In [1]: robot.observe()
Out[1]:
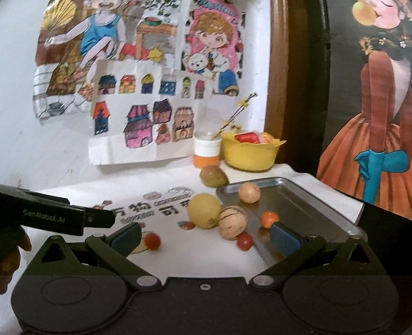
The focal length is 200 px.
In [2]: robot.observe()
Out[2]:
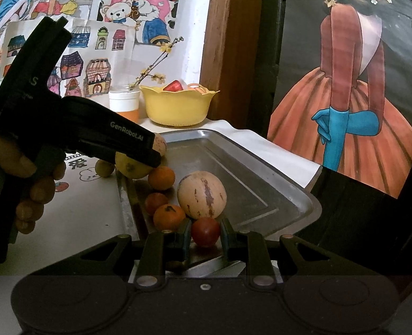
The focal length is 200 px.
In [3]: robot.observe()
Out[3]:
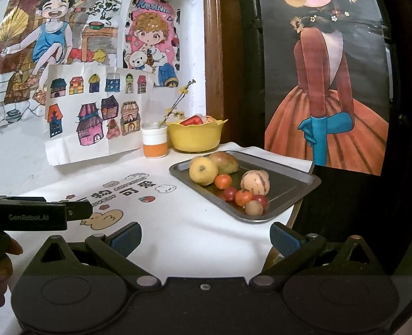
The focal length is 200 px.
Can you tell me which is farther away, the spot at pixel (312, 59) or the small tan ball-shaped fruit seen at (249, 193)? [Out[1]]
the spot at pixel (312, 59)
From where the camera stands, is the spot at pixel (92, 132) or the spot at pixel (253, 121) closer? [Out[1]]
the spot at pixel (92, 132)
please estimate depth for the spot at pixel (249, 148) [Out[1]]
0.556 m
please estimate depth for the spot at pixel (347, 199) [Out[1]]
0.456 m
